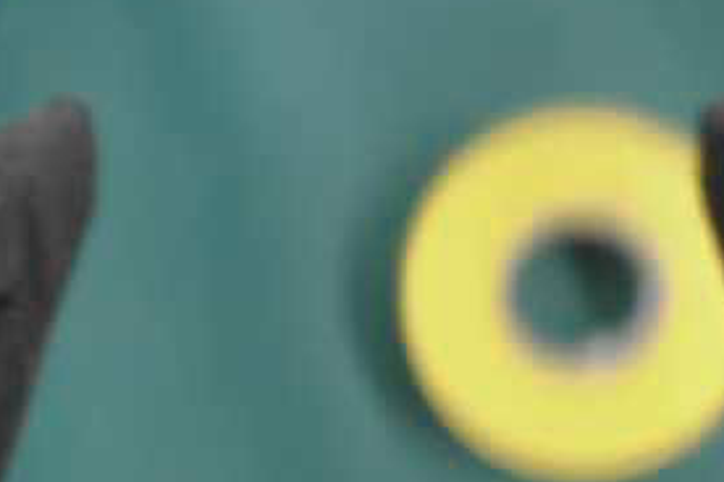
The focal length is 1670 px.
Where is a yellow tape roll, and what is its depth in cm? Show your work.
Position in the image: (607, 176)
Endpoints: (516, 121), (616, 480)
Apparent size = sqrt((616 - 516)^2 + (480 - 121)^2) = 373 px
Actual size: about 7.8 cm
Distance from the camera = focal length * actual size / apparent size = 1670 * 7.8 / 373 = 34.9 cm
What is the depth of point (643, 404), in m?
0.353
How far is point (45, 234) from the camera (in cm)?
14.9
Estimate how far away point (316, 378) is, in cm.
36.6
